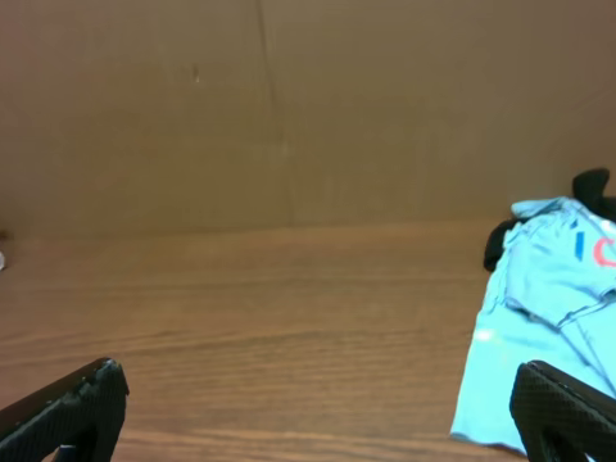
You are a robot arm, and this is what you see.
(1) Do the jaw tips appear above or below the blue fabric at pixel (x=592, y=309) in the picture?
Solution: Below
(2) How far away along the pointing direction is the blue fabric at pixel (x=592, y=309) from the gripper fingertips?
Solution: 23.7 cm
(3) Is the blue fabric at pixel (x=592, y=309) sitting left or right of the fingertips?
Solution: Right
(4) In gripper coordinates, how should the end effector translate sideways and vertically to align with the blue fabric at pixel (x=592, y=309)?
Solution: 24.3 cm to the right, 14.8 cm down
